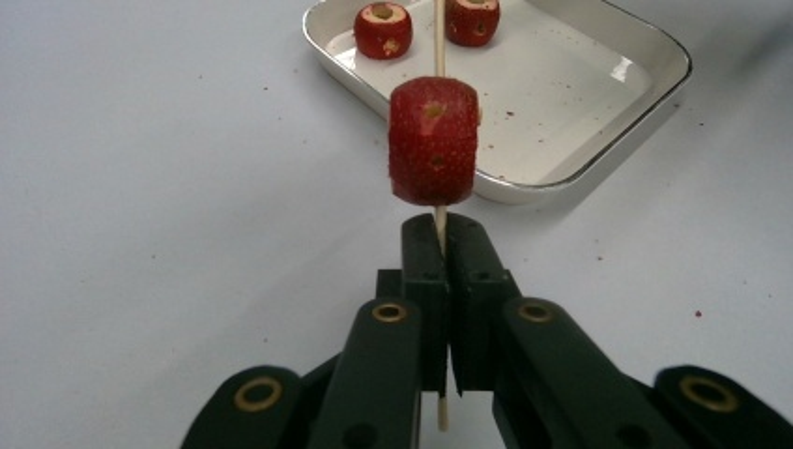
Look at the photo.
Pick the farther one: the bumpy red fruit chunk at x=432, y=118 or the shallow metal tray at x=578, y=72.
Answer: the shallow metal tray
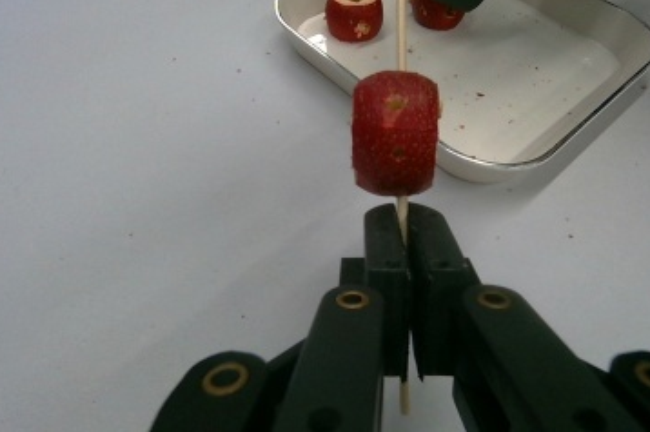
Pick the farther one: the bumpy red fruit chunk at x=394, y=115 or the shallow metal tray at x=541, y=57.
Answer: the shallow metal tray
